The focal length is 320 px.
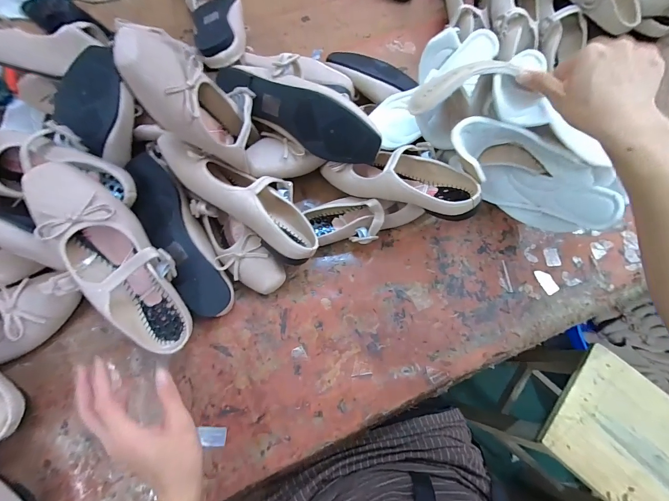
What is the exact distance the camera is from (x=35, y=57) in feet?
1.362

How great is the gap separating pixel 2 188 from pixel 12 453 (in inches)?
12.89

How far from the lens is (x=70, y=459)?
0.391 m

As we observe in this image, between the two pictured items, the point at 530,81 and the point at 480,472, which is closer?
the point at 530,81

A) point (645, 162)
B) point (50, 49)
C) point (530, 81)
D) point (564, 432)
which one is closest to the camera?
point (645, 162)

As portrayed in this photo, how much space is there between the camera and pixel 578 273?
493 millimetres

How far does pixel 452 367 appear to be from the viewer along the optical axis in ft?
1.422

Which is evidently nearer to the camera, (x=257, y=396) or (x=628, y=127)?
(x=628, y=127)

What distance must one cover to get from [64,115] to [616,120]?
24.60 inches

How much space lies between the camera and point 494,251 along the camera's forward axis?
0.497 m

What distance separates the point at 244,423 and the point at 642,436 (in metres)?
0.723

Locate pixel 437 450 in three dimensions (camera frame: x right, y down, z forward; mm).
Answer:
(141, 276, 441)

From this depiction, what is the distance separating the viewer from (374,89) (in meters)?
0.512

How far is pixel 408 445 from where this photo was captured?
448mm

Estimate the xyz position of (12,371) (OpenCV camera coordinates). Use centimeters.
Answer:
(-41.3, 15.5, 41.1)

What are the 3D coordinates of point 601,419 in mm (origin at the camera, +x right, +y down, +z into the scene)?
(506, 321, 609)

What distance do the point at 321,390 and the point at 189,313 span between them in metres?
0.198

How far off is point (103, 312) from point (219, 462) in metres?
0.227

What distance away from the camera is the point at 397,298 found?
1.534 feet

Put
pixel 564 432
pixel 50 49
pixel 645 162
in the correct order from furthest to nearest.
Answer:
pixel 564 432
pixel 50 49
pixel 645 162

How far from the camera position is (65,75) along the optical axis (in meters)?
0.421

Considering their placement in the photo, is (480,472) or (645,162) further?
(480,472)

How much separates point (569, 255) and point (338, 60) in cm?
48.8
